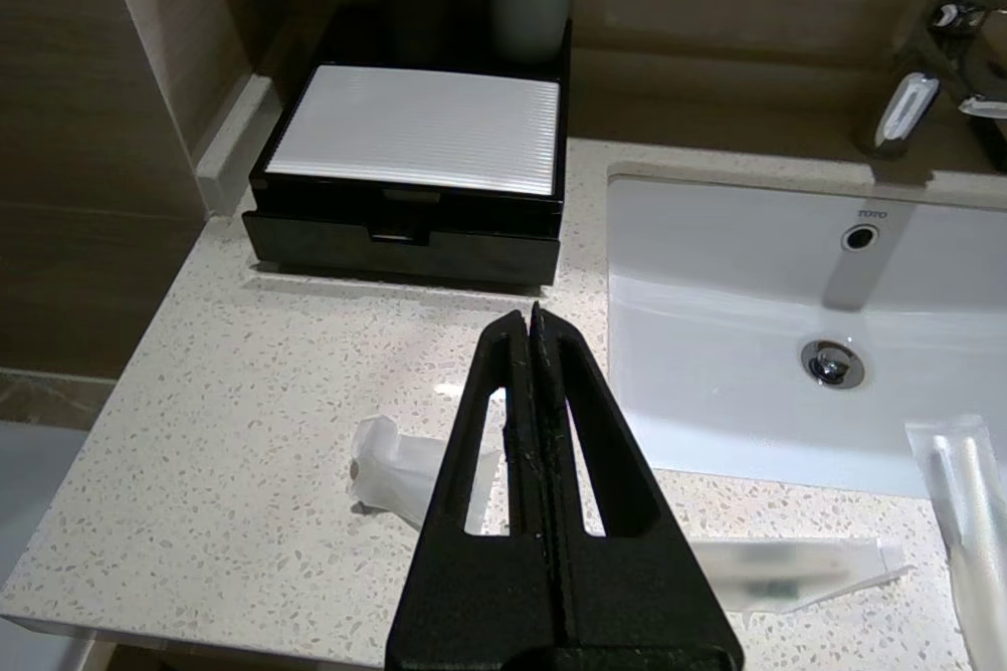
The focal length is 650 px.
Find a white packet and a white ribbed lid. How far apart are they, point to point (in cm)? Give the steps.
White packet: pixel (396, 457), depth ≈ 36.0 cm
White ribbed lid: pixel (396, 126), depth ≈ 48.2 cm
Difference in the image plane ≈ 22.9 cm
Depth difference = 48.2 - 36.0 = 12.2 cm
Distance = √(difference in the image plane² + depth difference²) = √(22.9² + 12.2²) = 25.9 cm
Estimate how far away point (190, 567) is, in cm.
35.1
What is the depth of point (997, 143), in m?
0.577
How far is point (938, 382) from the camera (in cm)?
61.7
